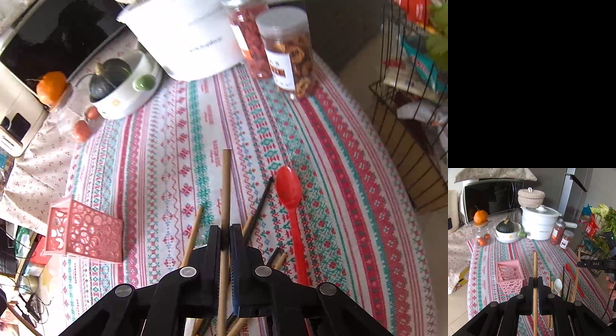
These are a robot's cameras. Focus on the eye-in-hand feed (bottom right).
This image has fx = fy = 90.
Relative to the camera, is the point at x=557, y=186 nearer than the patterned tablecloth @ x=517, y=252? No
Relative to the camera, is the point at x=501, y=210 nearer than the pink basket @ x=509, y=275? No
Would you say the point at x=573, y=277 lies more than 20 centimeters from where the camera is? Yes
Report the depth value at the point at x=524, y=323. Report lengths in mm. 204 millimeters
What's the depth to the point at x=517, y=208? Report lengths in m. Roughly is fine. 0.67 meters
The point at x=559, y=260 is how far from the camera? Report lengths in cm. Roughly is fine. 44 centimeters
